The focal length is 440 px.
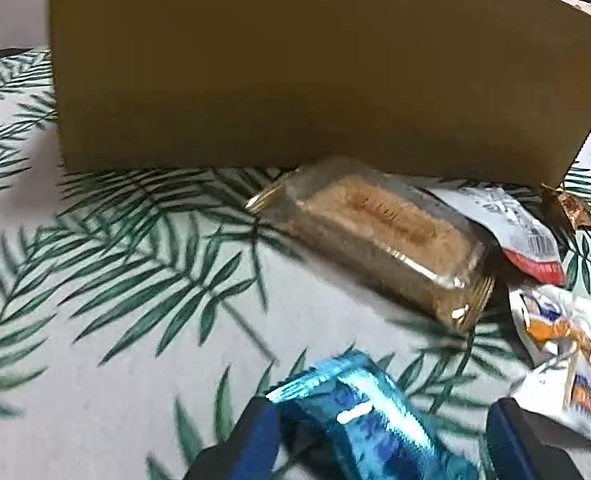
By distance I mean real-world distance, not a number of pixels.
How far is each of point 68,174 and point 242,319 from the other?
135mm

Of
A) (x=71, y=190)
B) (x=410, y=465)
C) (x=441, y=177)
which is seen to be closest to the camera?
(x=410, y=465)

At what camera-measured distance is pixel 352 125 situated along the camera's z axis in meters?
0.22

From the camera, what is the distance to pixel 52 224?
183 millimetres

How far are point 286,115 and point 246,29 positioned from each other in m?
0.05

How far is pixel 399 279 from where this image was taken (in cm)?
16.4

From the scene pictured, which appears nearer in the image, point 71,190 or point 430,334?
point 430,334

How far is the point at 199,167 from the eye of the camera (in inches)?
8.83

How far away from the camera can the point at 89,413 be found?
0.12 meters

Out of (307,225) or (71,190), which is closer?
(307,225)

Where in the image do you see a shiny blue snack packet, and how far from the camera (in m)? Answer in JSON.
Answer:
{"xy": [383, 449], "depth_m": 0.108}

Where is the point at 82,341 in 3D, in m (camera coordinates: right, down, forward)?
(-0.077, 0.033, 0.141)

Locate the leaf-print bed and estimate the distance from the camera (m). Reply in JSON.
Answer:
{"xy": [33, 321], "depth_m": 0.144}

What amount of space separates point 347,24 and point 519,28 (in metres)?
0.09

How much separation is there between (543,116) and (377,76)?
10.5 cm

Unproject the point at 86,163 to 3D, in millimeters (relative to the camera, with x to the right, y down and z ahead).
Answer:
(-111, -42, 210)

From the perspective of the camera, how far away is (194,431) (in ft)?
0.40

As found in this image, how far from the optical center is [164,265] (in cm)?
17.2

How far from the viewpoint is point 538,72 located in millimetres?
198
